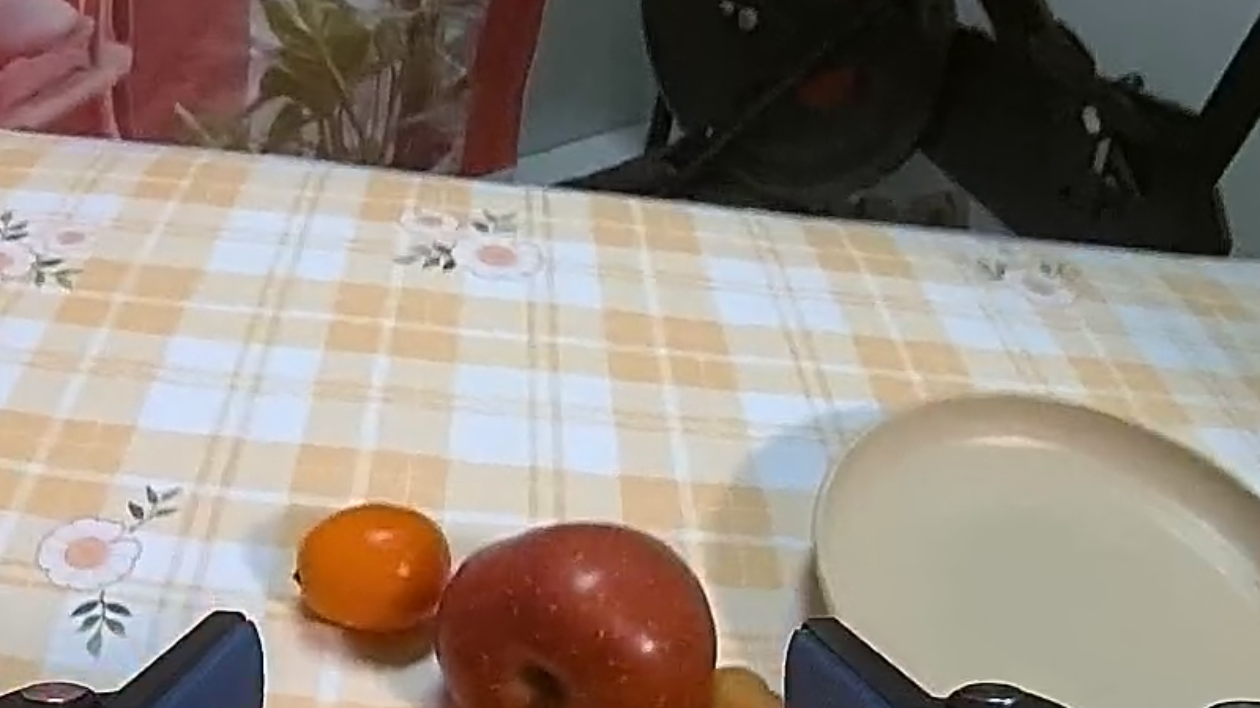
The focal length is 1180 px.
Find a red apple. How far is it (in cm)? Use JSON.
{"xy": [573, 631], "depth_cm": 25.8}
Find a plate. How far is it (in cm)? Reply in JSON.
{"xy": [1063, 554], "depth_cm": 36.3}
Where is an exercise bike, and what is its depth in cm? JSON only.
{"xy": [809, 48], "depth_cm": 140.6}
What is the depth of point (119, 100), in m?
0.767
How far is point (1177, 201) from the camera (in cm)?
113.7
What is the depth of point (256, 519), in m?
0.348
